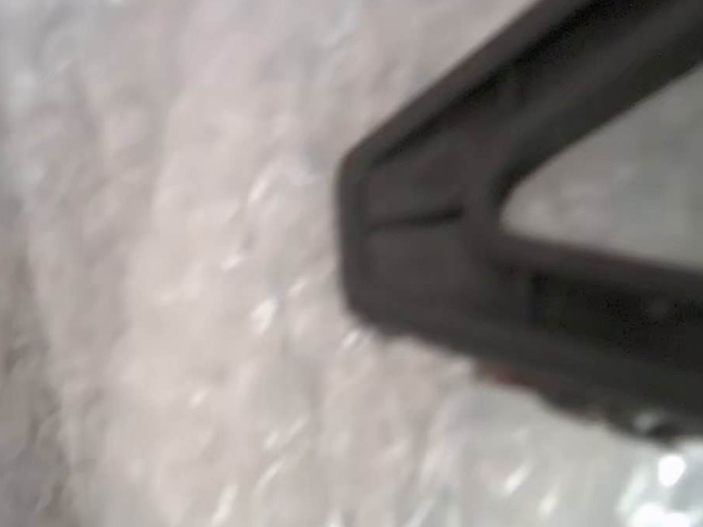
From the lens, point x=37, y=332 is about 8.6 centimetres away.
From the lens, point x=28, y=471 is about 8.5 centimetres away.
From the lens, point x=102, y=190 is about 8.8 centimetres away.
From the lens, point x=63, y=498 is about 8.7 centimetres away.
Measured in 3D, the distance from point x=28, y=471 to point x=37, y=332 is 2.4 centimetres.
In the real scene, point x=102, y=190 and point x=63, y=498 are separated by 5.2 centimetres, point to point.
